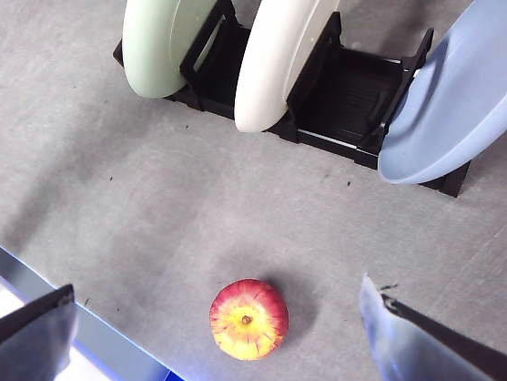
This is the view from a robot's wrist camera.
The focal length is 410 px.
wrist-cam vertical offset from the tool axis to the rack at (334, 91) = up: 3.7 centimetres
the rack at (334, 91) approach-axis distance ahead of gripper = 36.0 centimetres
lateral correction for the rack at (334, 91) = right
